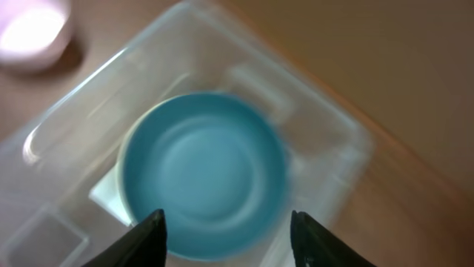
Estimate the vertical offset, in the tool frame, from the end-effector axis to the container at <195, 53>. Report lengths in meters. Count up as positive.
0.025

Camera view: the container at <195, 53> left or right of the gripper?
left

How far forward along the approach axis does the container at <195, 53> sit relative to the gripper's fingertips in meters?
0.357

